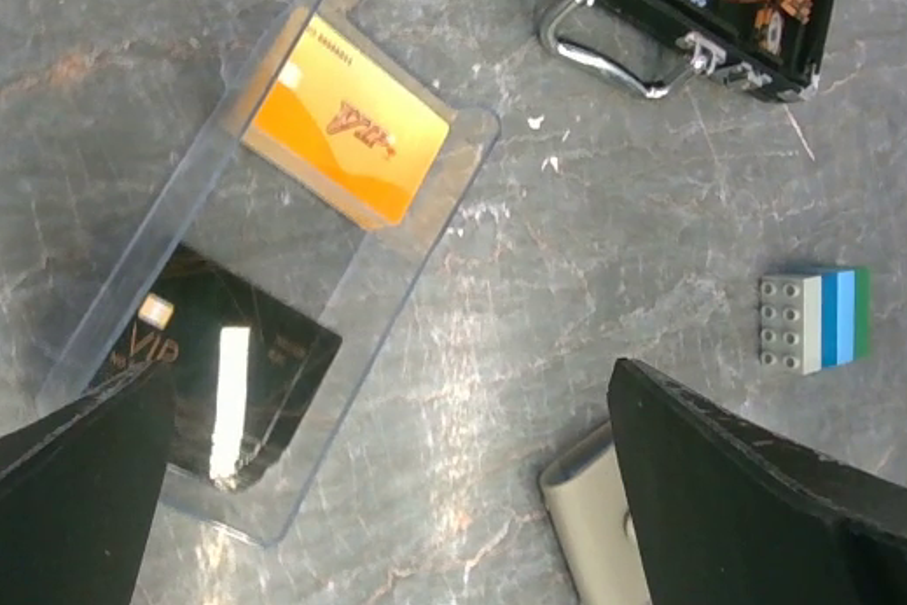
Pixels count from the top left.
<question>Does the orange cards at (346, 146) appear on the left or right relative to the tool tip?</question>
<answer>Left.</answer>
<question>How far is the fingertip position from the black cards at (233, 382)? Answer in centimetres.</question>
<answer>16.2 cm.</answer>
